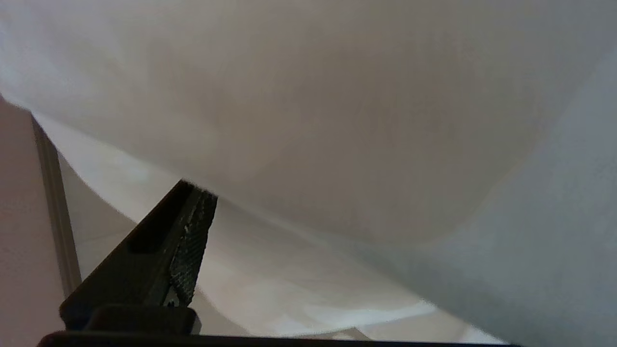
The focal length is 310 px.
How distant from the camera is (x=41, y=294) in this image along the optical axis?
28.51 inches

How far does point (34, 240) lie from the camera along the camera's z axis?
748 millimetres

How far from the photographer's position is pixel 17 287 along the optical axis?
67.9 cm

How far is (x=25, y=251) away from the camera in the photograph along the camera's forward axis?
2.348 feet

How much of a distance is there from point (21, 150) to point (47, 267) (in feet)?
0.98

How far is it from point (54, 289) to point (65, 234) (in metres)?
0.14

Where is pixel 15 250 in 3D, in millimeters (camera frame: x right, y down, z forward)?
(-659, 165, 696)

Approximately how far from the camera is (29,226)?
0.74 m

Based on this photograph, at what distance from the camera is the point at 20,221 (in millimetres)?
724

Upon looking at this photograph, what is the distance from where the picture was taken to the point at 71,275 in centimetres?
78.6

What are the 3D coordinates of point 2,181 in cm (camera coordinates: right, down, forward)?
(-70.4, 1.0, 71.3)

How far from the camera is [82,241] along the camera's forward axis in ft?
2.66

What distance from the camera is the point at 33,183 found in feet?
2.53

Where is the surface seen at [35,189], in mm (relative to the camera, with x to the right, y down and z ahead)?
(-682, 30, 771)
